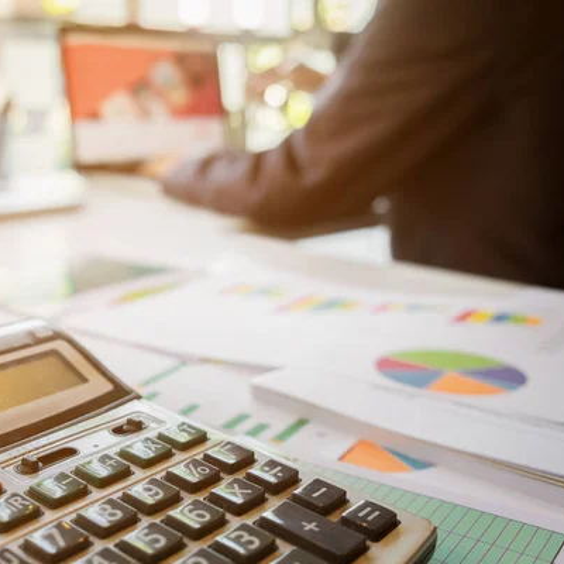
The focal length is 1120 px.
Q1. What's the distance to the laptop @ (141, 96) from the camera position (meters)? Leave out the unit.
A1. 2.03

Q2. Before I do anything, I need to know how wide the laptop @ (141, 96) is. Measure in meters. Leave out the unit.
A2. 0.29

